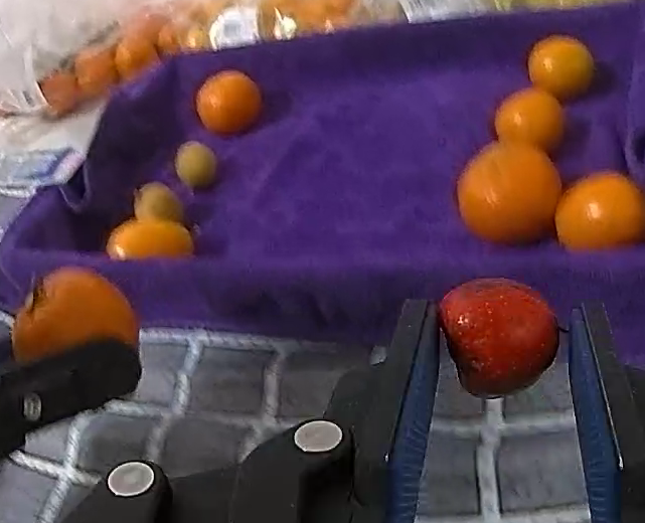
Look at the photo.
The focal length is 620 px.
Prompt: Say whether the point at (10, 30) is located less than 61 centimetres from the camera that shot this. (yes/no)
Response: Yes.

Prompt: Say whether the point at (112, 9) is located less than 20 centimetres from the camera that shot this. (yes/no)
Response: No.

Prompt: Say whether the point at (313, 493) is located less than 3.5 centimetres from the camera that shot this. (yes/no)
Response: No.

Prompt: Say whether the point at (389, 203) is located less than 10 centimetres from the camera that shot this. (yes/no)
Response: No.

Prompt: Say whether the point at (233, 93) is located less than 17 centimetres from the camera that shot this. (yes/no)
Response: No.

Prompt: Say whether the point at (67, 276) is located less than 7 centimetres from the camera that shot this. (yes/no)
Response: No.

